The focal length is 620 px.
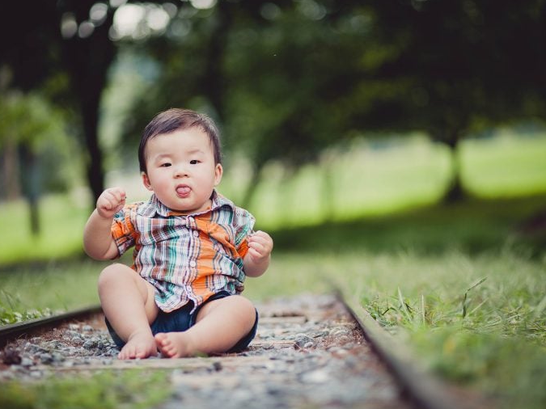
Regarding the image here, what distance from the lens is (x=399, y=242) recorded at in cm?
1509

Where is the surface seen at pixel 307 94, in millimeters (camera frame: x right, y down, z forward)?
(921, -2901, 16310)

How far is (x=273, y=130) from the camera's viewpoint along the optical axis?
17.6 meters

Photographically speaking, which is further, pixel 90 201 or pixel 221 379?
pixel 90 201

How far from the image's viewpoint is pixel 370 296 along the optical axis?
13.7 ft

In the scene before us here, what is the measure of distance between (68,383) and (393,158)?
4382 centimetres

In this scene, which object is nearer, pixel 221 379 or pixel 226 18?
pixel 221 379

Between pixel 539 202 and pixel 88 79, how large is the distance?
589 inches

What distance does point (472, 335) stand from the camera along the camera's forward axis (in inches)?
102

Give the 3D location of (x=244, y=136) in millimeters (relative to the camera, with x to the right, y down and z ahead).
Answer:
(-800, -1932, 17425)

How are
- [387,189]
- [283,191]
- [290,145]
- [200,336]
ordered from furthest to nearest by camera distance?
[387,189], [283,191], [290,145], [200,336]

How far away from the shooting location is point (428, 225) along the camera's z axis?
1863cm

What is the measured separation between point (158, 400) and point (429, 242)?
13786mm

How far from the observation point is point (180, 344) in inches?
107

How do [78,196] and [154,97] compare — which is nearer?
[154,97]

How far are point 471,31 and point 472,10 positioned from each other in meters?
0.92

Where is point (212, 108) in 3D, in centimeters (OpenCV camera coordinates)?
(-174, -276, 1772)

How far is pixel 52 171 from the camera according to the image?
35.2 m

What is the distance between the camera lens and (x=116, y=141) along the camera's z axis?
18.7 meters

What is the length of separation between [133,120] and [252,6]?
604cm

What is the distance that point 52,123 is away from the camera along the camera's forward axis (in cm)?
2106

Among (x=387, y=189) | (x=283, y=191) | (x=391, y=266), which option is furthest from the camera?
(x=387, y=189)

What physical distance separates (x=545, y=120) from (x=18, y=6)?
16726 mm
